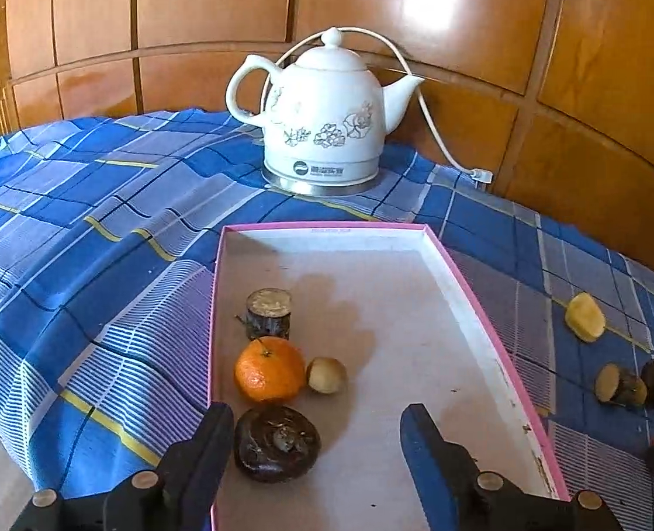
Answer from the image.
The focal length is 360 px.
Of the spot at pixel (508, 413) and the spot at pixel (540, 349), nearest the camera position is the spot at pixel (508, 413).
The spot at pixel (89, 398) has a depth from the camera of 18.6 centimeters.
The vector from the spot at pixel (89, 398) to the spot at pixel (508, 413) has a length of 27.9 centimeters.
In terms of distance to the camera, between the spot at pixel (447, 368) and the spot at pixel (166, 389) the larger belongs to the spot at pixel (447, 368).
The estimated depth of the spot at pixel (343, 439) from the camera is 18.8 centimeters.
The camera's distance to the spot at pixel (324, 452) comes out to 18.1 centimeters.
The direct distance between the spot at pixel (166, 389) and the spot at pixel (324, 452) works out to 9.9 centimeters.
